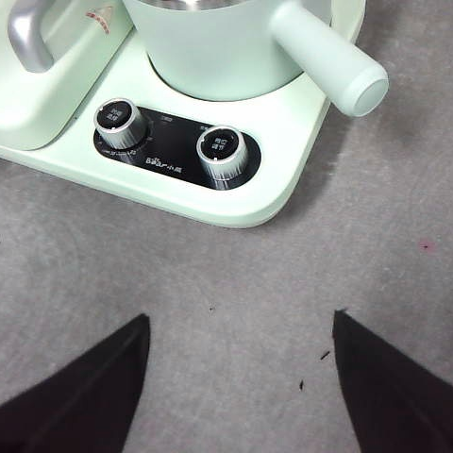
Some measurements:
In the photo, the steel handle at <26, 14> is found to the left of the gripper.
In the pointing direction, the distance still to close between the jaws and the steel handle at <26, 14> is 0.232 m.
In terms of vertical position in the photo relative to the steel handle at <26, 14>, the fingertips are further down.
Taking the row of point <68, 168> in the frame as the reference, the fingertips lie below it.
